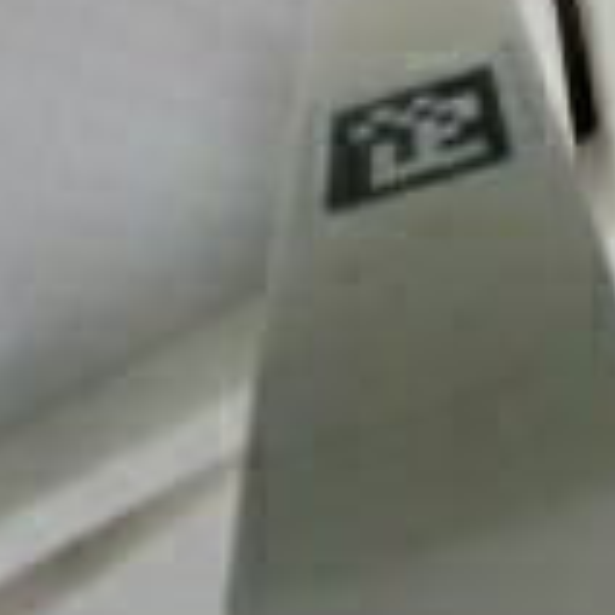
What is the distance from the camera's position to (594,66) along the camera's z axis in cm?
15.8

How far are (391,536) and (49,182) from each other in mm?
141

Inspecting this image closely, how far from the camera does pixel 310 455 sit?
77 mm

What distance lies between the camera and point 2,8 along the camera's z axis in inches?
7.36

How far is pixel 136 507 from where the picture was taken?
18.2 centimetres

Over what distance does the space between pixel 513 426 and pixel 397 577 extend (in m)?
0.01

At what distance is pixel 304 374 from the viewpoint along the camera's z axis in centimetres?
8.5

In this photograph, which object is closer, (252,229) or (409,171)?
(409,171)

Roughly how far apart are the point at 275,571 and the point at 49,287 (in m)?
0.14

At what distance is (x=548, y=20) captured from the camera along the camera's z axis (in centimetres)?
15.5

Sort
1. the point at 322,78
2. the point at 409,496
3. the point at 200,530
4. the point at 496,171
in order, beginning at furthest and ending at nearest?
the point at 200,530
the point at 322,78
the point at 496,171
the point at 409,496

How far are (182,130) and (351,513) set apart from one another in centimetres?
12.6

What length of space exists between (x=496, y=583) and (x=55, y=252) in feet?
0.48

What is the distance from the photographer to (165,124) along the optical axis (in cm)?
19.0

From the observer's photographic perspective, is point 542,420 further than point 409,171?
No

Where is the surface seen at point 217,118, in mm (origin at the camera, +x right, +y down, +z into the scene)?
(-18, -21, 189)

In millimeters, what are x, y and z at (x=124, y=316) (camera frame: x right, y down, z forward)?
(-38, 1, 200)

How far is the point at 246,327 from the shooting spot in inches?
7.52

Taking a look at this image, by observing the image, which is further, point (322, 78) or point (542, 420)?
point (322, 78)

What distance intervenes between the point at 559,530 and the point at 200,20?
0.13 meters

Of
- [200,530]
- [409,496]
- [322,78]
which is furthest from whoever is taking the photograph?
[200,530]

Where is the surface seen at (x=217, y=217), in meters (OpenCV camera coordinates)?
(-0.018, -0.010, 0.194)

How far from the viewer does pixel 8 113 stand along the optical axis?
0.629 feet
